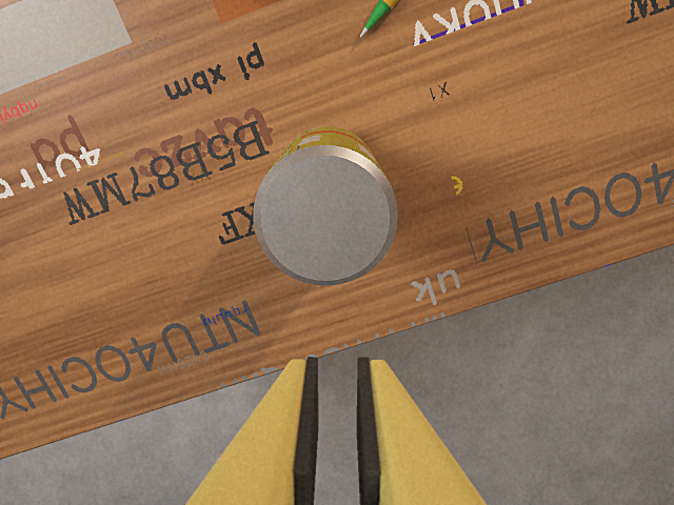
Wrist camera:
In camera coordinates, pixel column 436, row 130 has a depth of 341 millimetres.
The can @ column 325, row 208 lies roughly 139 millimetres from the fingertips.
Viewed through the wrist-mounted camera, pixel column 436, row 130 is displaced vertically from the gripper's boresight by 30 millimetres up.
